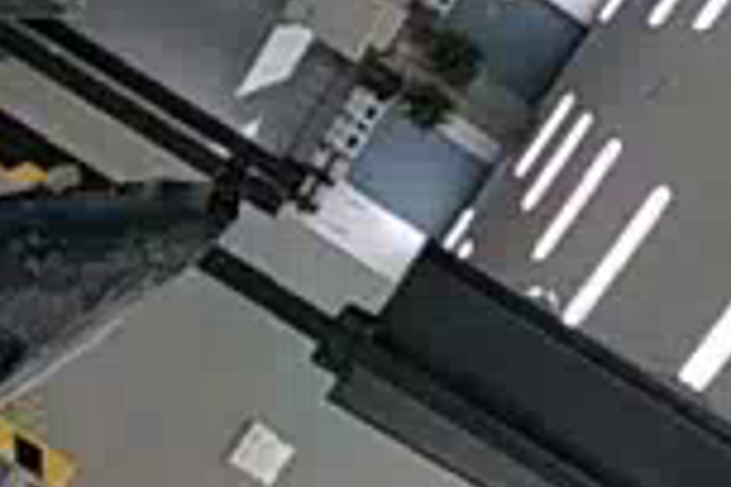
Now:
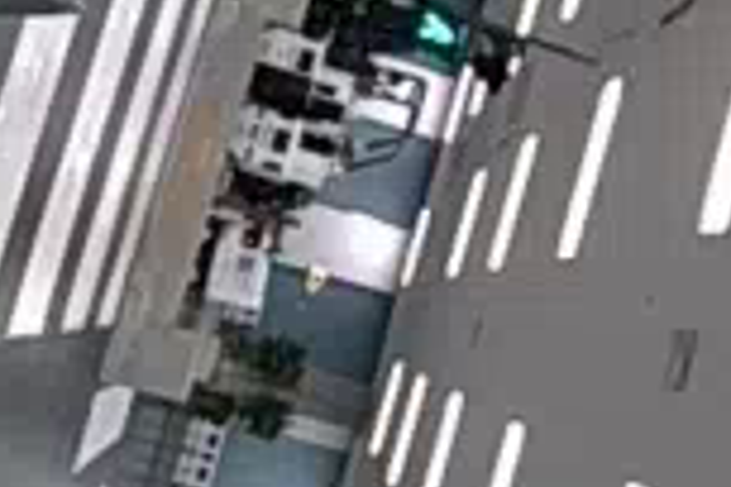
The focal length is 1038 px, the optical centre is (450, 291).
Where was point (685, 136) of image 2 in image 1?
out of view
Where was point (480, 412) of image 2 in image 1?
[632, 168]
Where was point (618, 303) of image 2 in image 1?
out of view
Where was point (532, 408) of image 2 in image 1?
[686, 178]
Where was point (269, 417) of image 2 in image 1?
[430, 109]
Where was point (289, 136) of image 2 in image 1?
out of view
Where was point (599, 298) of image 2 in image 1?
out of view
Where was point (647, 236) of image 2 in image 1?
out of view
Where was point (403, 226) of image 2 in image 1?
out of view
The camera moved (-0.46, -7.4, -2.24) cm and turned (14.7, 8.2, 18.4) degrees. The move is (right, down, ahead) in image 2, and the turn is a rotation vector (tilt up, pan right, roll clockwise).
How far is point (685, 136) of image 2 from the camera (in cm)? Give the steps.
In image 1: out of view, so can't triangulate
Depth by eye ~ 521.7 cm
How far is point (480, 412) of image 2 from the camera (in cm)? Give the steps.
In image 1: (632, 168)
Lens distortion: small
Corrected for the turn = (632, 168) rotated by (-14.7, -8.2, -18.4) degrees = (478, 405)
Disparity in y = 405 - 412 = -7 px, too small to triangulate
Depth by eye ~ 746.7 cm
